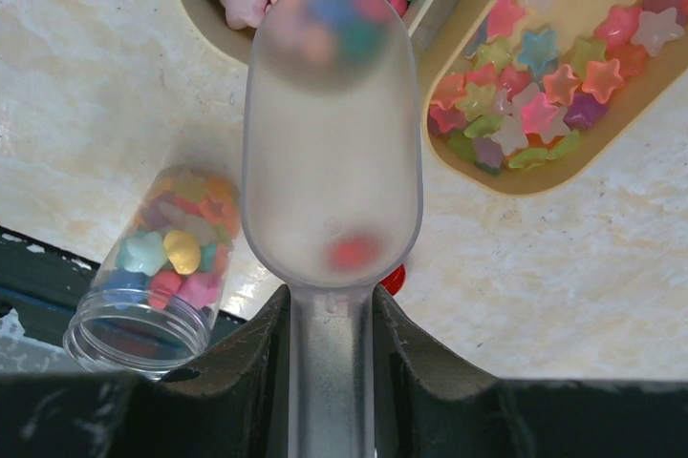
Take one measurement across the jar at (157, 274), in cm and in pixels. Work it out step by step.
True size ≈ 6.3 cm
Opposite edges: (110, 251), (219, 305)
Size in pixels = √((219 − 110)² + (305 − 251)²) = 122 px
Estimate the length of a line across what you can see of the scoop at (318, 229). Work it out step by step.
True size ≈ 5.2 cm
Opposite edges: (244, 229), (418, 229)
Size in pixels = 418 − 244 = 174 px
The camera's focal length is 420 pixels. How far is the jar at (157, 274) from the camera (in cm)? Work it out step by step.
Distance = focal length × true size ÷ size in pixels = 420 × 6.3 ÷ 122 = 21.7 cm
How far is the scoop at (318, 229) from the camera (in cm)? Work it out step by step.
Distance = focal length × true size ÷ size in pixels = 420 × 5.2 ÷ 174 = 12.6 cm
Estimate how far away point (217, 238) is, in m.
0.242
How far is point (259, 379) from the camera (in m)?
0.070
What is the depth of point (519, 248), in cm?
31.9
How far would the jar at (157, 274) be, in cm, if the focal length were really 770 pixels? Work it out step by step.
Distance = focal length × true size ÷ size in pixels = 770 × 6.3 ÷ 122 = 39.8 cm
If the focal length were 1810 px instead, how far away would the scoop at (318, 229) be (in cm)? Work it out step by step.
Distance = focal length × true size ÷ size in pixels = 1810 × 5.2 ÷ 174 = 54.1 cm
